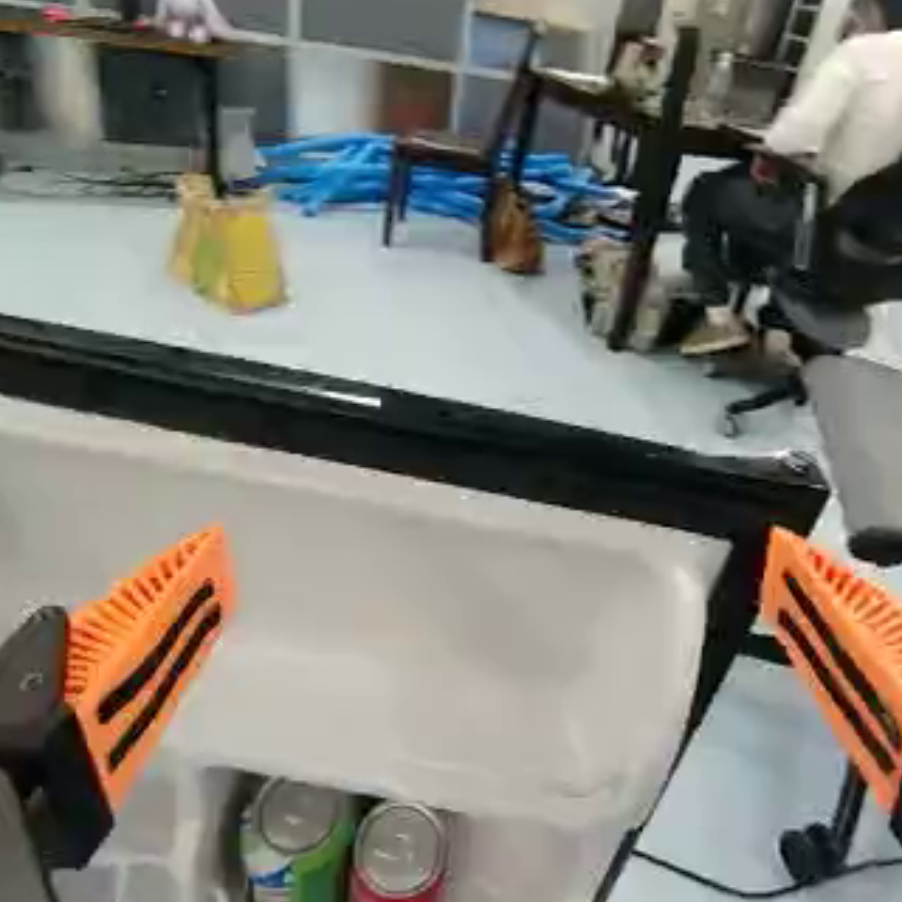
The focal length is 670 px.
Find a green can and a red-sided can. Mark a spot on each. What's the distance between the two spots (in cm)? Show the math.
Green can: at (297, 827), depth: about 38.4 cm
Red-sided can: at (398, 855), depth: about 38.6 cm
Offset in the image plane: about 6.0 cm
Depth offset = 38.6 - 38.4 = 0.2 cm
Total distance = sqrt(offset in the image plane^2 + depth offset^2) = sqrt(6.0^2 + 0.2^2) = 6.0 cm
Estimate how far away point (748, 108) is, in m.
2.104
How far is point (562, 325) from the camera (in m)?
2.500
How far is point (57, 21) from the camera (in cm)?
244.4
